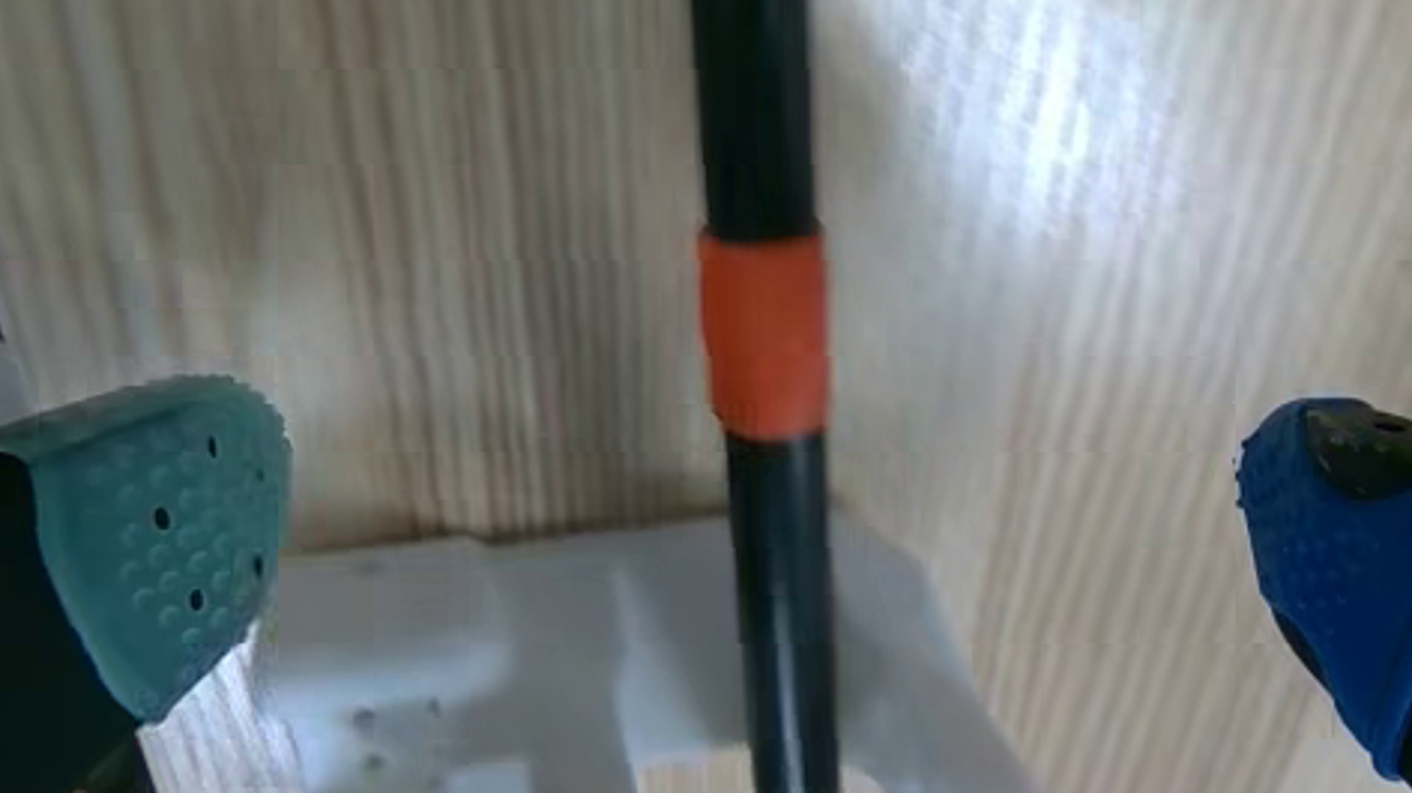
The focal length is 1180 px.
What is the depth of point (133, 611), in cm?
9.0
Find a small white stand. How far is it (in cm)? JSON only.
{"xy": [584, 719], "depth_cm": 13.6}
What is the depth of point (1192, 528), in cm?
19.8
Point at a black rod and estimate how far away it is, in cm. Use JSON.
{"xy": [746, 136], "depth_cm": 10.7}
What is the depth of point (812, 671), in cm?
13.4
